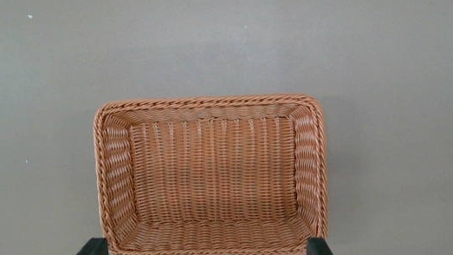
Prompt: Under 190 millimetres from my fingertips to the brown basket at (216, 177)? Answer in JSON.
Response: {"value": false}

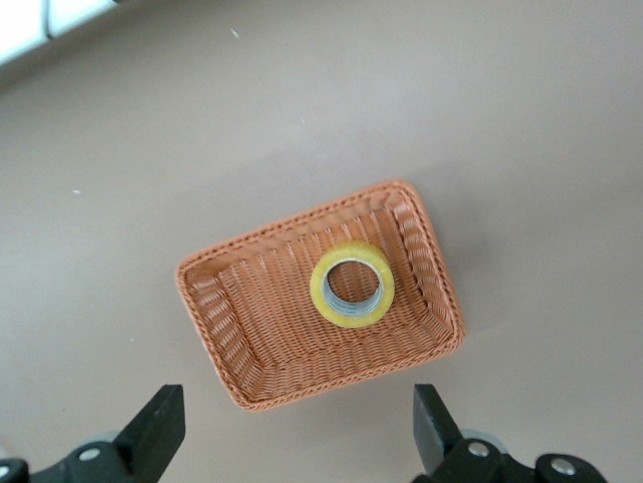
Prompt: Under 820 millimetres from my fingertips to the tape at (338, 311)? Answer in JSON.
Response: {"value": true}

